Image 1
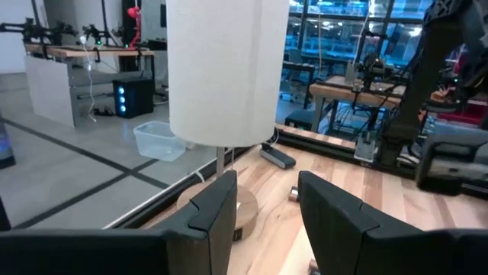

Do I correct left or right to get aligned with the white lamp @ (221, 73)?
left
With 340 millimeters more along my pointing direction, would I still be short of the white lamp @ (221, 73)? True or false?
False.
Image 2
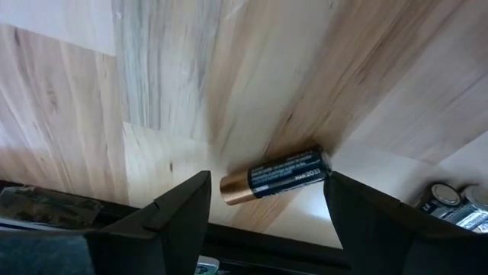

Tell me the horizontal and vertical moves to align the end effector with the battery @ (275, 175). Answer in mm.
2 right / 6 up
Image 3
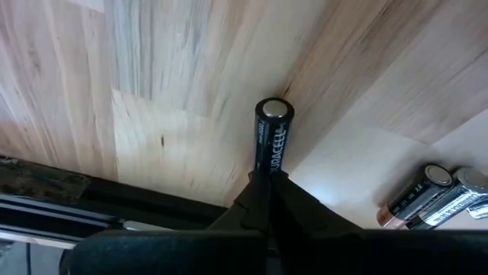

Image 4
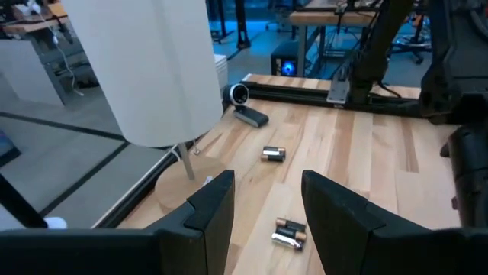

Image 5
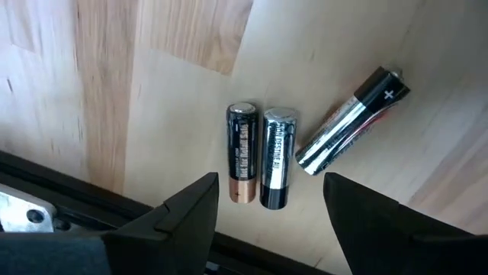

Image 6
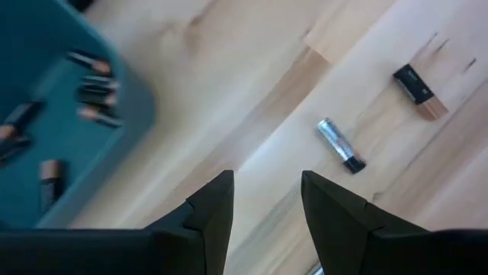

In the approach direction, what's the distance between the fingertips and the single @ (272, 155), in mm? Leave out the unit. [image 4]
395
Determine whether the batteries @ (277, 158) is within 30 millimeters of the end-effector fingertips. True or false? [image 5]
True.
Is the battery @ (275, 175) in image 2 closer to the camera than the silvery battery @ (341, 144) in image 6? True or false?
True.
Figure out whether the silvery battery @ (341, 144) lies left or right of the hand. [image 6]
right
